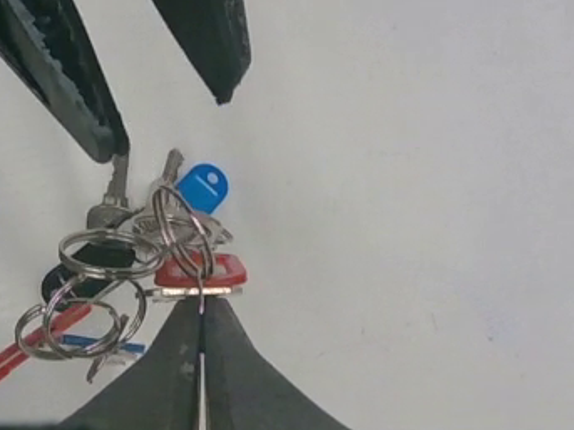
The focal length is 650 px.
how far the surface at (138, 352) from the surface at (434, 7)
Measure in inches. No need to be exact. Roughly 11 inches
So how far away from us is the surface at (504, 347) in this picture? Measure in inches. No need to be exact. Roughly 15 inches
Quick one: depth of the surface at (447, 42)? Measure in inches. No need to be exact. Roughly 16 inches
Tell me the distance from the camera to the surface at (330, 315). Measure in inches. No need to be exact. Roughly 13 inches
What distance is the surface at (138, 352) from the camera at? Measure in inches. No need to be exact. Roughly 11 inches
